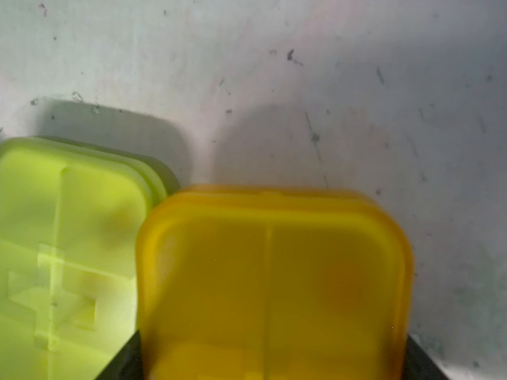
Q: Estimate the distance from the camera to the orange-yellow lid near (227, 324). Give it in cm. Just the number.
A: 8
Q: Move the jaws to point at the orange-yellow lid near (227, 324): how far each way, in cm? Just the number. Count right and up as positive.
A: -1, 2
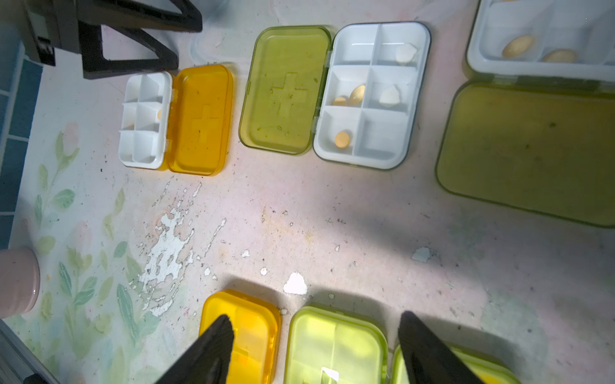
Q: Estimate the distance from the camera to the lid near (336, 344). Give it in cm. Just the number.
A: 15
Q: Move the jaws to point at the lid near (336, 344): how far each way, in cm? Just the number. Use signs: + is right and up.
A: 2, -7
